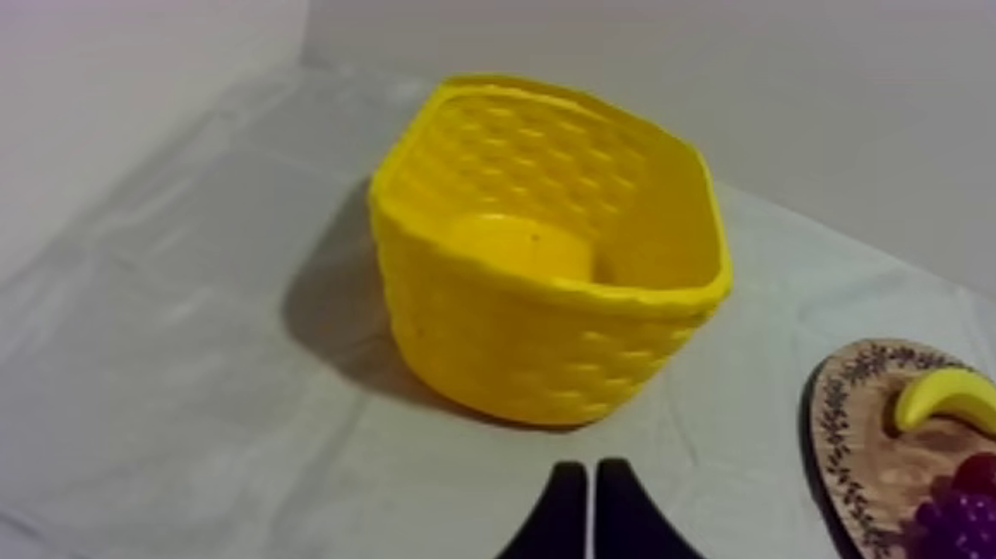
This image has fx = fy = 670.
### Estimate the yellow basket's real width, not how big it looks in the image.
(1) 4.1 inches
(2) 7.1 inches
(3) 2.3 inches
2

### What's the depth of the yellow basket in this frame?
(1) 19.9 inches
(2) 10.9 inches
1

